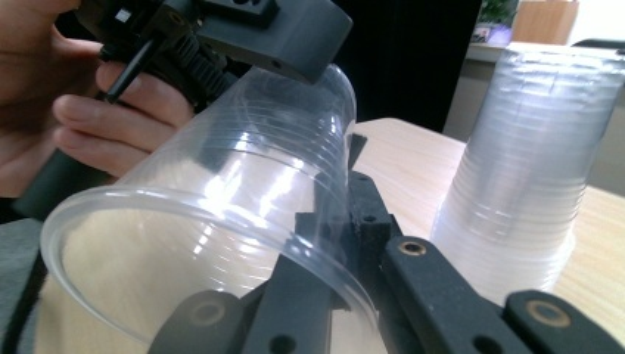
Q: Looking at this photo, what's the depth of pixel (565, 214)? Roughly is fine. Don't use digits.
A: fifteen centimetres
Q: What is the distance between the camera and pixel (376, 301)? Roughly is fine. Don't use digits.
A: eight centimetres
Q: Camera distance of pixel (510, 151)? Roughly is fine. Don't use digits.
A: fifteen centimetres
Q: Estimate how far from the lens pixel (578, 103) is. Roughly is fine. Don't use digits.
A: thirteen centimetres
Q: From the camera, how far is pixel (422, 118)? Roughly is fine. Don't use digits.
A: one hundred thirty-five centimetres
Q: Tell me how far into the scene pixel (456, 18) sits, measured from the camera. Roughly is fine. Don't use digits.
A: one hundred twenty centimetres
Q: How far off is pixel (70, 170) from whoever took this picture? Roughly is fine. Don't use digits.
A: fifteen centimetres
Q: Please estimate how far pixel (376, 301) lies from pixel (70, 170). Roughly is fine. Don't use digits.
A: fifteen centimetres
